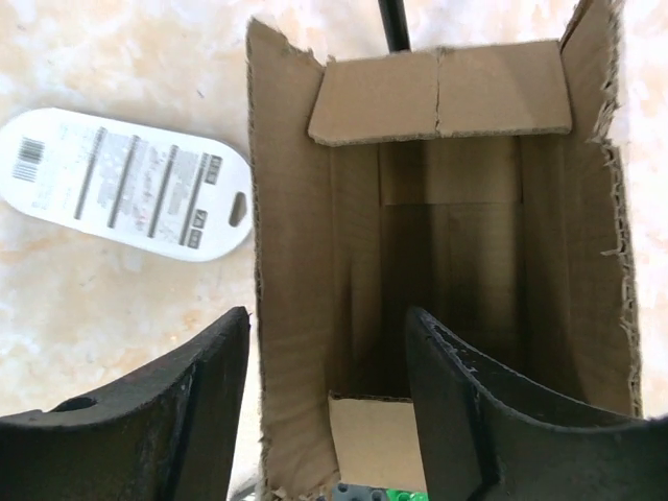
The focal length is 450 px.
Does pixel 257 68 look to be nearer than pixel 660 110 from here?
Yes

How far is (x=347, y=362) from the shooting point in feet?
0.639

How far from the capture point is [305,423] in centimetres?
16.3

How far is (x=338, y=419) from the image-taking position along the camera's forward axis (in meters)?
0.173

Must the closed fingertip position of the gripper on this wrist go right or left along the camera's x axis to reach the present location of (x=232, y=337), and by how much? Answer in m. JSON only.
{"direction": "left", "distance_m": 0.025}

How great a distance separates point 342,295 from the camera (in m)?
0.194

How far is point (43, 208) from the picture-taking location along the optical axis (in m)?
0.283

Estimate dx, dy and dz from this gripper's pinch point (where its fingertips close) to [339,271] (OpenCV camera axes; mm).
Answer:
(4, -12, 43)

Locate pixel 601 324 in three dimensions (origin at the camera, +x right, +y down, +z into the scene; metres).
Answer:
(0.079, 0.022, 0.131)

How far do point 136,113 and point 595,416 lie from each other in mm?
318

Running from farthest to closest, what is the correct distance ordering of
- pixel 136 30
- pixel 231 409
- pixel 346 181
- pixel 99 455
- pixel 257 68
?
pixel 136 30, pixel 346 181, pixel 257 68, pixel 231 409, pixel 99 455

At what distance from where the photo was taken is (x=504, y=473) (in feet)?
0.205

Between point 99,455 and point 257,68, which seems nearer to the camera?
point 99,455

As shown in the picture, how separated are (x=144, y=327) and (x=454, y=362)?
256 millimetres

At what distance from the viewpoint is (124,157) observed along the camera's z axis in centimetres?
28.5

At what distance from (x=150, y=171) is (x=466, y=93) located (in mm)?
205

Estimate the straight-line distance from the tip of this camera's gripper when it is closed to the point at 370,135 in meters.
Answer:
0.066

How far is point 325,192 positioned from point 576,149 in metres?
0.091

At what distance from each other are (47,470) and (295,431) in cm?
11.7

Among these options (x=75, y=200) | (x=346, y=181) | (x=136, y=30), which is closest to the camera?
(x=346, y=181)

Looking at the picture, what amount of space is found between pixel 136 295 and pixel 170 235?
5.2 cm

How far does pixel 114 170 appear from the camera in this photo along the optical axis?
0.934 ft

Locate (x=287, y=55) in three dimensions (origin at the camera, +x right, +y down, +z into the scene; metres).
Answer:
(-0.017, -0.070, 0.162)

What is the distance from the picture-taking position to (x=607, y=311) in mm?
126

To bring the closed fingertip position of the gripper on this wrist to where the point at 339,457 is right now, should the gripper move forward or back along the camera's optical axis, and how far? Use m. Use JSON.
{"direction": "forward", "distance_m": 0.029}

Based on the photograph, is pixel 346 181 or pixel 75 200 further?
pixel 75 200

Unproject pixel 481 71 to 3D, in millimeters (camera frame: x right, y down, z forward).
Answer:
(55, -66, 166)
